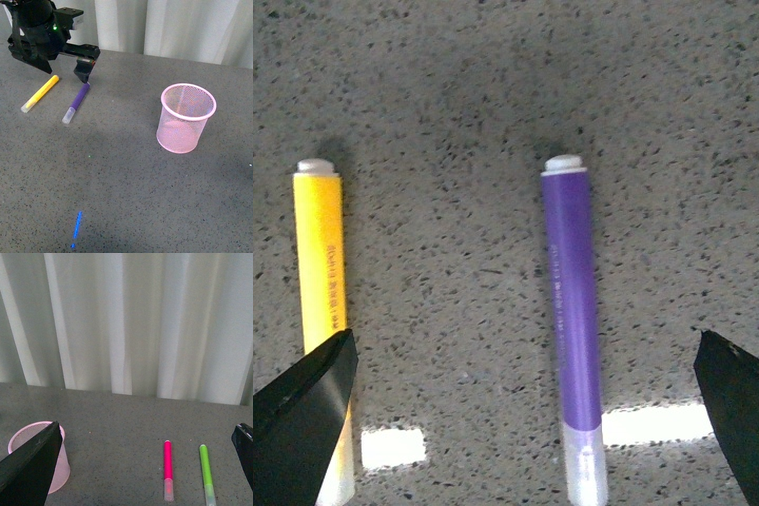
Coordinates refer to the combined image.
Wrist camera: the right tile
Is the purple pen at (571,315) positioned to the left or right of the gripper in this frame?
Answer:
The purple pen at (571,315)? right.
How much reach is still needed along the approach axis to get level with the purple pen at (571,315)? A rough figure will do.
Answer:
Something like 4cm.
